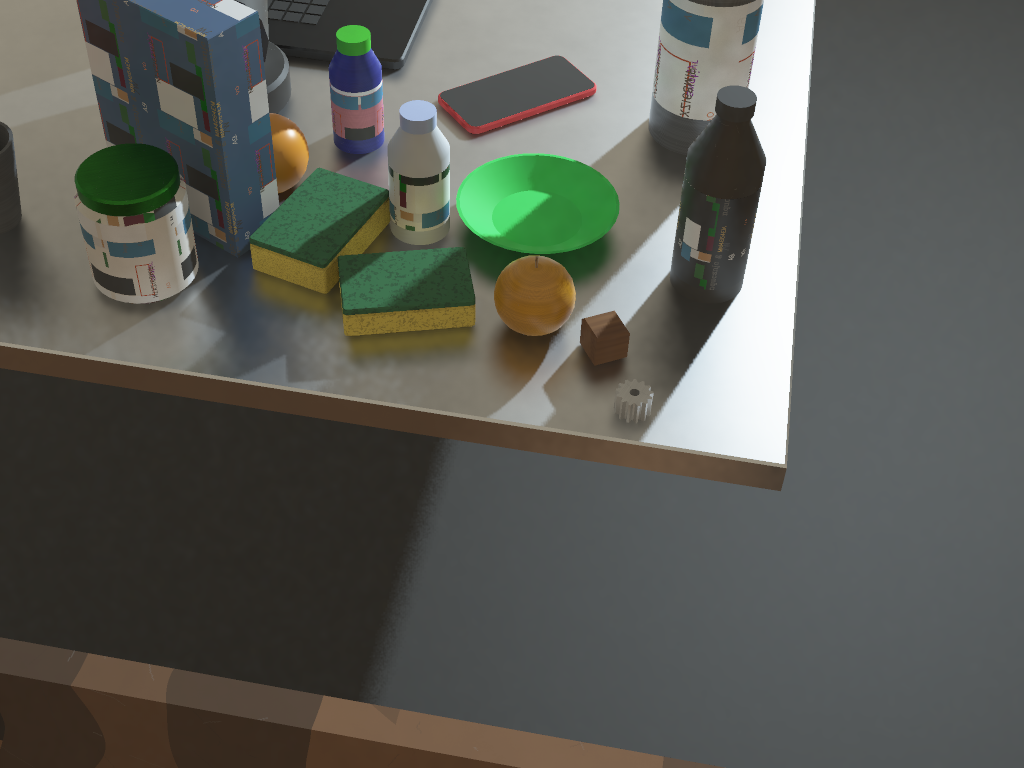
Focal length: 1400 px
Tell me how wide the jar is. Give it in cm. A rough figure will do. Tell me briefly. -> Maybe 8cm.
Estimate the physical length of the jar from the picture. Give it in cm. A rough figure will do. Answer in a sentence. -> It's 13cm long.
What's the distance between the box @ x=190, y=102 and the sponge @ x=319, y=229? Give it in cm. A rough figure will do. Tell me briefly. -> approx 15cm
